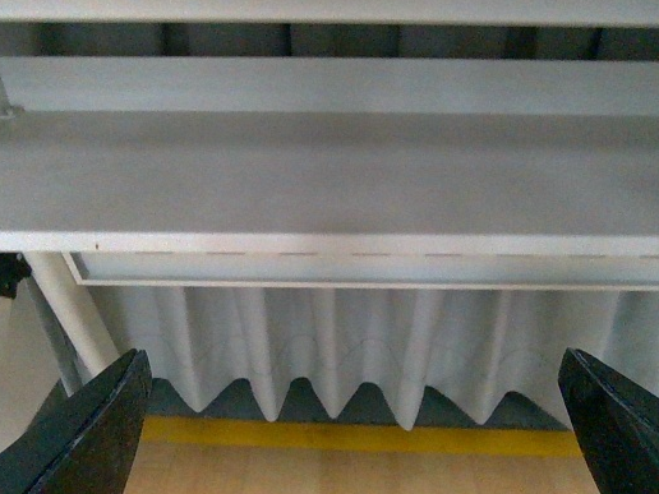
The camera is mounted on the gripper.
> I need the actual distance from the point at <230, 393> to the point at <249, 471>, not the on-screen one. Report lengths in cm. Reply in plain English.
The point at <230, 393> and the point at <249, 471> are 13.6 centimetres apart.
> Give me the depth of the point at <129, 464>. Report lengths in cm. Reply in plain English.
Seen from the camera, the point at <129, 464> lies at a depth of 8.8 centimetres.
> How far off is the point at <425, 333> from the point at <184, 382> in cm? Reply in plain English.
As the crow flies, the point at <184, 382> to the point at <425, 333> is 37.7 centimetres.
> Distance, the point at <233, 355> to the point at <101, 381> in cm? Reply in plain English.
The vector from the point at <233, 355> to the point at <101, 381> has a length of 74.6 centimetres.
> Camera-wise, the point at <249, 471> or the point at <101, 381>, which is closer? Reply in plain English.
Between the point at <249, 471> and the point at <101, 381>, the lens is nearest to the point at <101, 381>.
